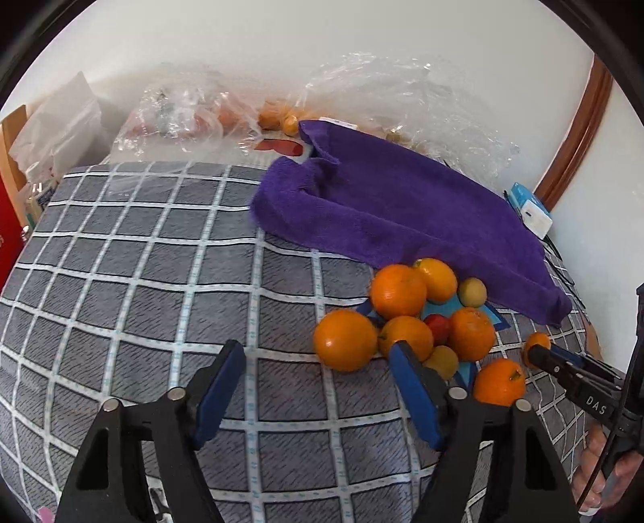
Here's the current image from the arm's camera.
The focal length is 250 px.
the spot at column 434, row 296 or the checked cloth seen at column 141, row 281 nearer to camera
the checked cloth seen at column 141, row 281
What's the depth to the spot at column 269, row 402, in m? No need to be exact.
0.11 m
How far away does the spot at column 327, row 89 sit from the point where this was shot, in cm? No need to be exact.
30 cm
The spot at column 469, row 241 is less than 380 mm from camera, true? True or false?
true
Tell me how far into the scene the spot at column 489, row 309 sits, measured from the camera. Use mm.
196 mm
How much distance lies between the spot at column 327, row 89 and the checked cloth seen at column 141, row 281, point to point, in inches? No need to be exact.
14 in
